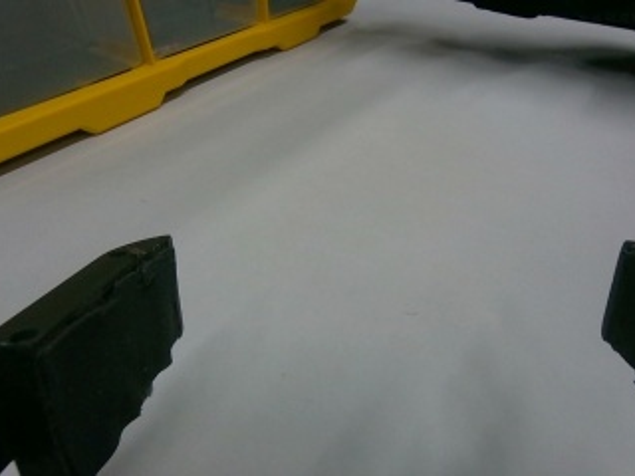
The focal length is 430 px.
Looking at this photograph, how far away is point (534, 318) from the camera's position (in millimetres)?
169

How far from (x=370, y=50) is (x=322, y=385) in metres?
0.338

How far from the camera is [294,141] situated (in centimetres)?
27.7

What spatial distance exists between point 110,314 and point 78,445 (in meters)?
0.019

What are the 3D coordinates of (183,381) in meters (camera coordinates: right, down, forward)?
(-0.047, 0.050, 0.155)

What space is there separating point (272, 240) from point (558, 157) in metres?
0.186

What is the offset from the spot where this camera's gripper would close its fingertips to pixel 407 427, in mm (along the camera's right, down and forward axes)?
(11, 55, 27)

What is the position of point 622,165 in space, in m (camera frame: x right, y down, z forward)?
(0.188, -0.045, 0.250)

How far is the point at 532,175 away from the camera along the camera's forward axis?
24.3 centimetres

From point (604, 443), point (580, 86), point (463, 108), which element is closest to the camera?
point (604, 443)

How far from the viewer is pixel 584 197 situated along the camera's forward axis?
0.228 m

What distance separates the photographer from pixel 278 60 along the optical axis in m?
0.382

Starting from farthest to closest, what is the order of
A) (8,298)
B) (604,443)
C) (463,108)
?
(463,108) > (8,298) > (604,443)

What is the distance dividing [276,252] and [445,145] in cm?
13.8

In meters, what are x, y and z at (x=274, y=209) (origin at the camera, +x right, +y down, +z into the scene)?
(-0.022, -0.015, 0.226)

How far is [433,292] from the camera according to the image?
181mm

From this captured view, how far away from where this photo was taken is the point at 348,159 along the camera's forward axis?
0.260 m

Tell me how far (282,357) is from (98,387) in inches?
3.84

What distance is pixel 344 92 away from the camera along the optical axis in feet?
1.091

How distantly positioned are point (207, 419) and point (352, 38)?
38.5 centimetres

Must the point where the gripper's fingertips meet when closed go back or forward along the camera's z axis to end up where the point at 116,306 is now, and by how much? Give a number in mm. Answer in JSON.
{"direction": "back", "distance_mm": 41}

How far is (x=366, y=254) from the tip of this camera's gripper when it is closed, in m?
0.087

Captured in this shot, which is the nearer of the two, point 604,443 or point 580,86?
point 604,443

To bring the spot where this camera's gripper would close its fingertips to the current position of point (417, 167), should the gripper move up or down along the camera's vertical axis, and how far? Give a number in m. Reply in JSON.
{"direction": "up", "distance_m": 0.050}

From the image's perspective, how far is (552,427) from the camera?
0.136 m

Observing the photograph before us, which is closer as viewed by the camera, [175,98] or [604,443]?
[604,443]

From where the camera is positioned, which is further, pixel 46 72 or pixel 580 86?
pixel 580 86
